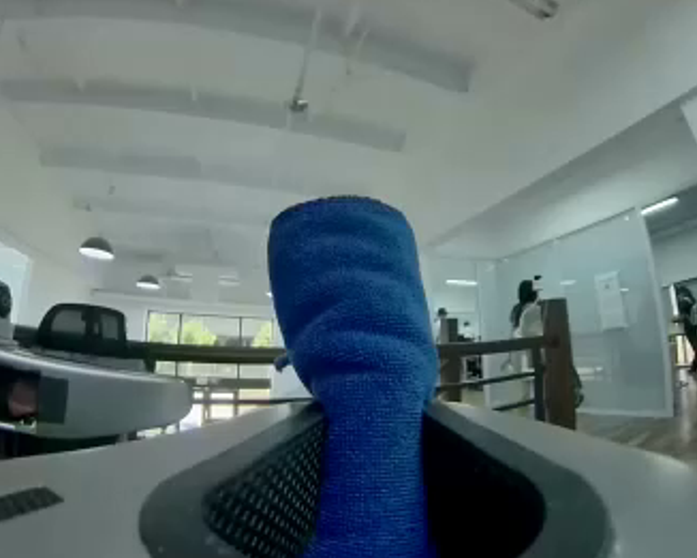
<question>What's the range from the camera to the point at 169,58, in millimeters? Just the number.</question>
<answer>2633</answer>
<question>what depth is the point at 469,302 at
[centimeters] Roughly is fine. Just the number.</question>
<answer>488</answer>
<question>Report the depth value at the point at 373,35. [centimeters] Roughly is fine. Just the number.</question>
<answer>241</answer>
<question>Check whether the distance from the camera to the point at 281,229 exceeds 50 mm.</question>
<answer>yep</answer>
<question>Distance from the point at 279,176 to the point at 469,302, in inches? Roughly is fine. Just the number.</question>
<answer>141</answer>
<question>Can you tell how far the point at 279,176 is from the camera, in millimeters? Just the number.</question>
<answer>4791</answer>
